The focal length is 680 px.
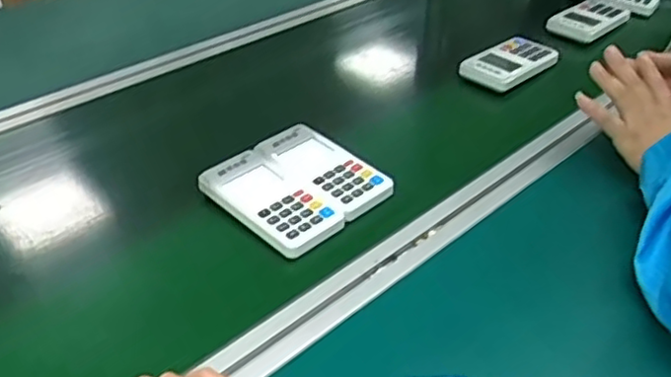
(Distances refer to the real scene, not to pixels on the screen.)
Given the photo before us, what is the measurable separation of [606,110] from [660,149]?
0.098 m

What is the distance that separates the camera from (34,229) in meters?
2.371

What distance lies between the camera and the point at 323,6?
134.4 cm

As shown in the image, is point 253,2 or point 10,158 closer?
point 253,2

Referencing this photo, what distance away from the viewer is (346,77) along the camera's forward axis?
1.535 metres

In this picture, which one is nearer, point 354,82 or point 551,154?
point 551,154

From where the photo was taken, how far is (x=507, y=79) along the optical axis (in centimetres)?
80.4

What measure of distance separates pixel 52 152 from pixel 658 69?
2.006 m

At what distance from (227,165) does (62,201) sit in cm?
188.0

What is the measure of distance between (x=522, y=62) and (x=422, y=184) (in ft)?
2.599

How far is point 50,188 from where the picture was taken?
2308 mm

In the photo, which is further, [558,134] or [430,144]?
[430,144]

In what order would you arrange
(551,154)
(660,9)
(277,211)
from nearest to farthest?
(277,211) → (551,154) → (660,9)

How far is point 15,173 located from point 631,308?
216.9 centimetres

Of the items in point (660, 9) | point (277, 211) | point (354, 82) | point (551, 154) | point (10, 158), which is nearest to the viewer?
point (277, 211)

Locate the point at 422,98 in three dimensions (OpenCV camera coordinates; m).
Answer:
(0.177, -0.183, 1.368)

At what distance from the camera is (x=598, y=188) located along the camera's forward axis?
0.662 m

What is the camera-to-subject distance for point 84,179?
87.33 inches

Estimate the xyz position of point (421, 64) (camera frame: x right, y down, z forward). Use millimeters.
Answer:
(166, -238, 1296)

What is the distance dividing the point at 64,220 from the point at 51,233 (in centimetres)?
7.0

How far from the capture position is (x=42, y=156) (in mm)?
2265

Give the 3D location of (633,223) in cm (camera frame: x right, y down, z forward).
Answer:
(27.3, 3.2, 62.1)

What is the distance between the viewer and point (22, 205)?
2.305 meters
